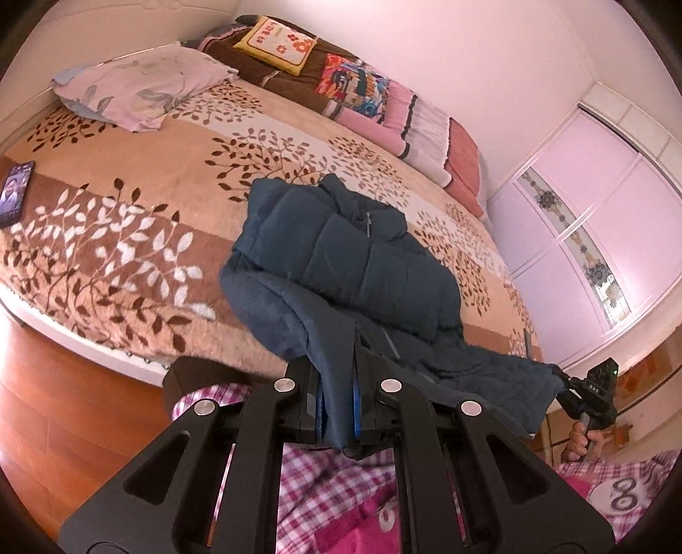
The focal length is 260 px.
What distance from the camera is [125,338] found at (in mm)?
247

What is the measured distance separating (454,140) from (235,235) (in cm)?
164.7

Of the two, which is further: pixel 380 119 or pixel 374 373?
pixel 380 119

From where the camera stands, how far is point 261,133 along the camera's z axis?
0.62 metres

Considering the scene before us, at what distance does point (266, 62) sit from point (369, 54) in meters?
0.71

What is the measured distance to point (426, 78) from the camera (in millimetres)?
1289

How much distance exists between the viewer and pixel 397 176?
0.98 m

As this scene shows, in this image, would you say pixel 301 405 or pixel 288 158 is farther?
pixel 288 158

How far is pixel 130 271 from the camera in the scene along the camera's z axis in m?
0.26

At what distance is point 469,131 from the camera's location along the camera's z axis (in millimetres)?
1601

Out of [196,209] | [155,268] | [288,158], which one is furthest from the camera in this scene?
[288,158]

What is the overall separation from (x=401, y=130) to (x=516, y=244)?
1.44 metres

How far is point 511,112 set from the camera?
4.654 ft

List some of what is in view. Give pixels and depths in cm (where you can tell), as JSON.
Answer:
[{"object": "pink checked garment", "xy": [323, 482]}, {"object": "dark blue padded jacket", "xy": [362, 264]}, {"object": "bed", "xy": [128, 238], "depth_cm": 27.7}, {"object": "phone", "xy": [16, 191]}]

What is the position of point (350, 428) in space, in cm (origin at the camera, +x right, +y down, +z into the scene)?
(0.5, 5.5, 8.0)

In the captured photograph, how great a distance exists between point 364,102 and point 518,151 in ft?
5.39

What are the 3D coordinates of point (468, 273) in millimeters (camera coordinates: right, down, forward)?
(468, 3, 839)

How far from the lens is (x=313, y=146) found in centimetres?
73.9
